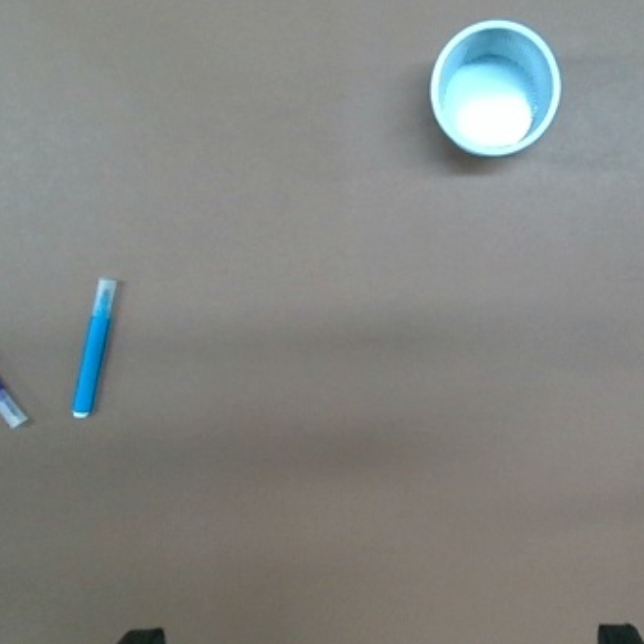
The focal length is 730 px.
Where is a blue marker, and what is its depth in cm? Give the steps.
Position in the image: (102, 304)
Edge pixels: (80, 416), (108, 280)
Size in pixels = √((108 - 80)² + (416 - 280)²) = 139 px
Physical size ≈ 12.9 cm
Depth = focal length · physical size / size in pixels = 730 · 12.9 / 139 = 67.7 cm
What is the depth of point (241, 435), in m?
0.67
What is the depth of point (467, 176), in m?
0.61
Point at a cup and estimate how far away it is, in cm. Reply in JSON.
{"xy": [496, 78], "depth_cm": 58.8}
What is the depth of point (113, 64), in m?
0.61
